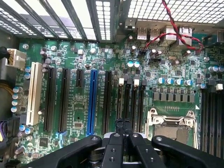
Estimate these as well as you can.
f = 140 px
**Camera distance of the processor socket at (x=171, y=127)?
Options: 35.0cm | 19.8cm**
19.8cm

**What's the depth to the point at (x=112, y=93)?
Options: 11.4cm | 20.1cm | 6.4cm**
20.1cm

**The point at (x=195, y=29) vs the point at (x=180, y=15): is the first one farther from the camera?
Options: No | Yes**
Yes

